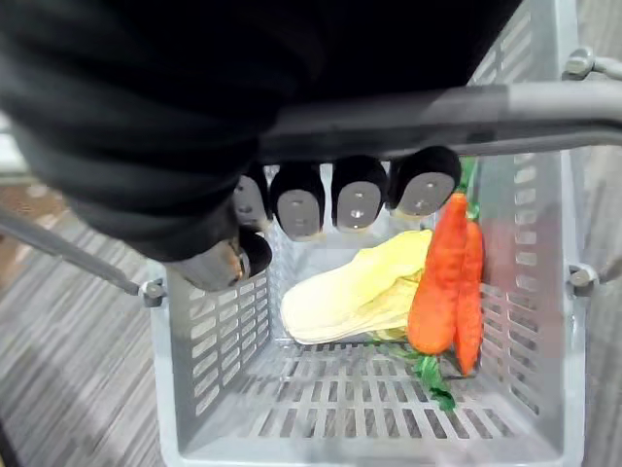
point column 174, row 264 z-depth (centimetres): 7.7
farther from lens, point column 425, row 250 or point column 252, row 274: point column 425, row 250
range offset point column 273, row 344 behind point column 565, row 101 (centimetres): 31.3
distance from point column 273, row 344 to point column 572, row 449 (centimetres): 29.1
lens-to-point column 170, row 258 distance (centimetres): 7.2
camera range to point column 572, row 449 (centimetres): 19.1
estimated 3D distance, point column 174, row 264 to point column 565, row 101 (centimetres): 10.4
